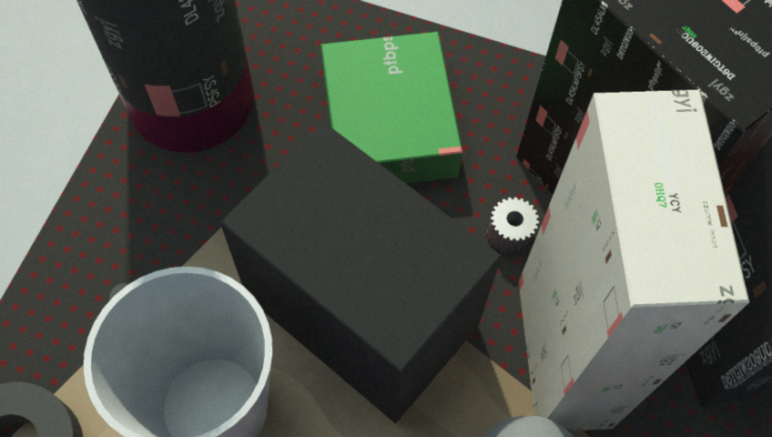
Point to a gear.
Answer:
[512, 227]

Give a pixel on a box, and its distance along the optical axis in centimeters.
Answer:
(360, 269), 40.4 centimeters

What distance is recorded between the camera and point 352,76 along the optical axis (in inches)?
20.80

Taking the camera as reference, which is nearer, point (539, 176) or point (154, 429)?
point (154, 429)

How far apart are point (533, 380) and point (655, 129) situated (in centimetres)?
18.9

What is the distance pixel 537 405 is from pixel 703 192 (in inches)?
7.26

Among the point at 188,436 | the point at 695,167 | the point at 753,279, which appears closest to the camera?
the point at 695,167

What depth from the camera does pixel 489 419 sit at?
47.5 cm

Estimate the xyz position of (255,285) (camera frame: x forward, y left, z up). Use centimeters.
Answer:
(46.1, 6.6, -3.4)

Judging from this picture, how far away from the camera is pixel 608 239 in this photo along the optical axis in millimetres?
324

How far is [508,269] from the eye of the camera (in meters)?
0.511

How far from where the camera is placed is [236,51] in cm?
49.5

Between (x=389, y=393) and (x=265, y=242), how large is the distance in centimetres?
9.3

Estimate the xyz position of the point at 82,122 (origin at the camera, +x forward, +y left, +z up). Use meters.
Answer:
(1.405, 0.465, 0.147)

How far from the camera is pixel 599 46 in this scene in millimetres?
409

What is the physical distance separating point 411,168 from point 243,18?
0.158 m

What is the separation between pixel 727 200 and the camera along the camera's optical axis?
1.338ft

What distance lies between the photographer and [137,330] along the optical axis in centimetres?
42.4

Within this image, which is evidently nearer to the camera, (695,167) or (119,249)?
(695,167)
